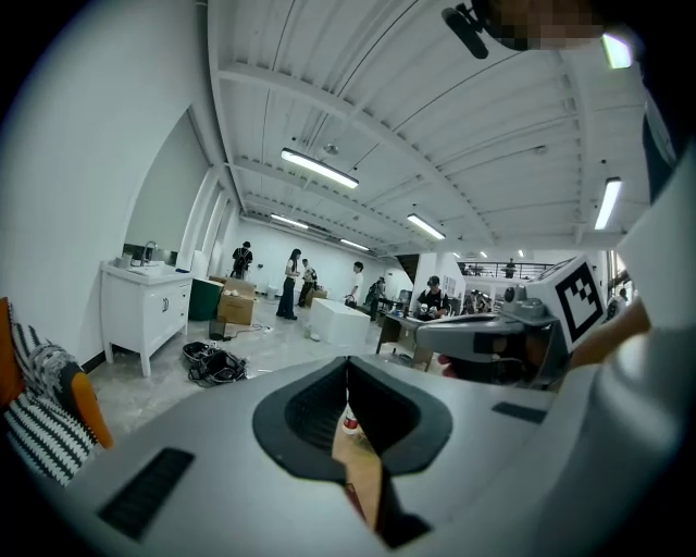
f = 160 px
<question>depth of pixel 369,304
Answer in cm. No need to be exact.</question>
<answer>Roughly 479 centimeters</answer>
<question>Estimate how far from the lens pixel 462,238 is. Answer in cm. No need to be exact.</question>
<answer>Roughly 365 centimeters</answer>
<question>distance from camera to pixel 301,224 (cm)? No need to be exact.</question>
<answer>Roughly 476 centimeters</answer>
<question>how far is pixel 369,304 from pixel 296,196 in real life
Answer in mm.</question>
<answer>Roughly 3562 millimeters</answer>
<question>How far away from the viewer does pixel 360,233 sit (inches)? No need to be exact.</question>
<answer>Roughly 202 inches</answer>
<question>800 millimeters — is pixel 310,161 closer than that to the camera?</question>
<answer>No</answer>
